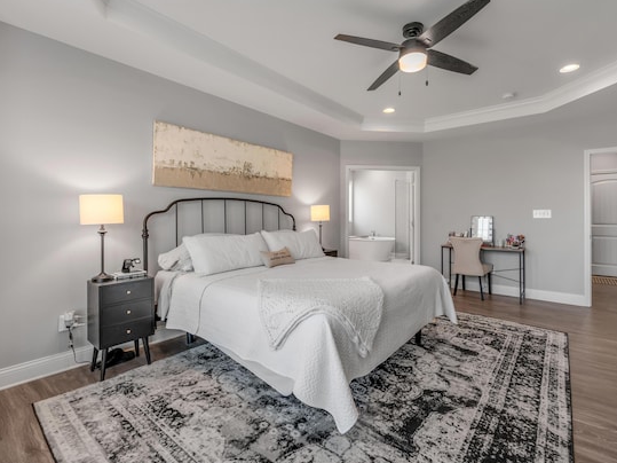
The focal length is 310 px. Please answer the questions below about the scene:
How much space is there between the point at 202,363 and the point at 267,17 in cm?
275

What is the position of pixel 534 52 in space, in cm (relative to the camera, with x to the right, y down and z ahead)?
(202, -161, 272)

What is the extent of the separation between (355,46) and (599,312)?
4.31m

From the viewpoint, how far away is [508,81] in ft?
11.0

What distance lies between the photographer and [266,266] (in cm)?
319

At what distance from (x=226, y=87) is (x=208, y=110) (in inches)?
13.8

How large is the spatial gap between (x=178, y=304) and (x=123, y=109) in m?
1.78

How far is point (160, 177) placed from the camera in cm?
311

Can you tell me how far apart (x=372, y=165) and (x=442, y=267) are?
2130 millimetres

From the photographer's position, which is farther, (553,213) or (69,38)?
(553,213)

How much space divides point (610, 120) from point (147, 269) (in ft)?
18.8

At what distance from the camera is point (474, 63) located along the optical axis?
2.97 m

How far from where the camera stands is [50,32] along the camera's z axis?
240 centimetres

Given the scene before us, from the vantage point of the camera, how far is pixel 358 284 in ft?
7.33

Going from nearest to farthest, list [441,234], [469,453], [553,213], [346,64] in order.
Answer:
[469,453]
[346,64]
[553,213]
[441,234]

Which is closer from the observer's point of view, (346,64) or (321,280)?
(321,280)

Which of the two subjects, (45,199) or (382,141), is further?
(382,141)

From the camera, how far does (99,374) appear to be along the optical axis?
249 cm

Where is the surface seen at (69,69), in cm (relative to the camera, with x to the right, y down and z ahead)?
(-188, -128, 257)

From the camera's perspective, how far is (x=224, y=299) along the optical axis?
2.25 metres

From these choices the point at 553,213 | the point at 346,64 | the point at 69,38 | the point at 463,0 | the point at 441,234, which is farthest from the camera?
the point at 441,234

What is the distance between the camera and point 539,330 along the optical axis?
126 inches

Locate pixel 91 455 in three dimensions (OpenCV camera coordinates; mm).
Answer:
(-1072, 1108, 1622)
